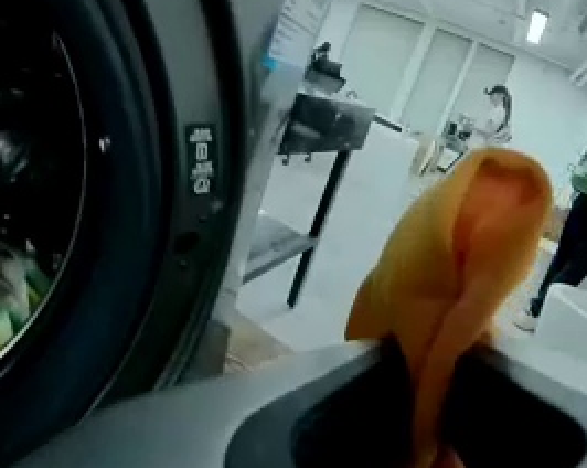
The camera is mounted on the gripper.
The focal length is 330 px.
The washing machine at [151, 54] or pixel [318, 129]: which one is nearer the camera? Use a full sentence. Of the washing machine at [151, 54] and pixel [318, 129], the one in front from the camera's view is the washing machine at [151, 54].
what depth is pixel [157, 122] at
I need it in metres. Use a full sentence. The depth of pixel [157, 122] is 0.200 metres.
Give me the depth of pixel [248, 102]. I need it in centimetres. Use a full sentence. Looking through the camera, pixel [248, 102] is about 22.5 centimetres away.
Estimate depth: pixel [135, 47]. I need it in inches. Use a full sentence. Measured from the camera, pixel [135, 47] is 6.4 inches away.
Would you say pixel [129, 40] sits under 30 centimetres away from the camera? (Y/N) Y
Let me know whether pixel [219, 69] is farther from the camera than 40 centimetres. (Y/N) N
